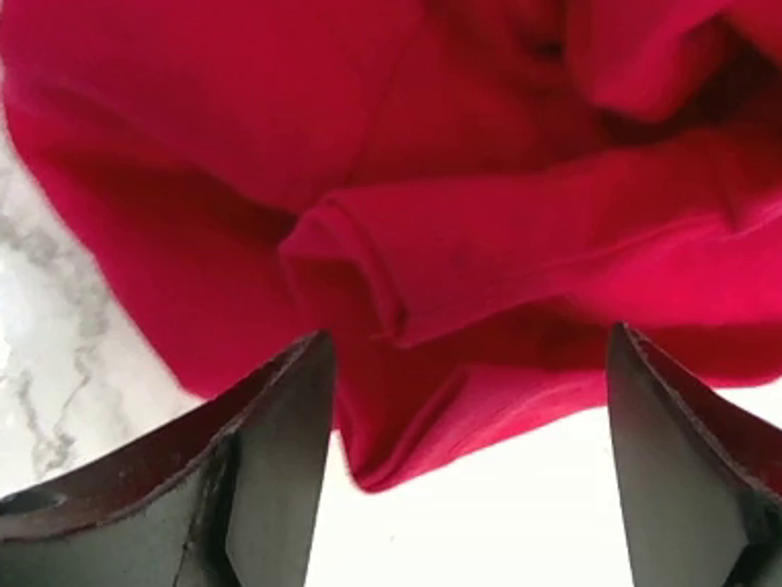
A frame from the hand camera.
gap fingertips the cloth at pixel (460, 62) (centimeters): 6.7
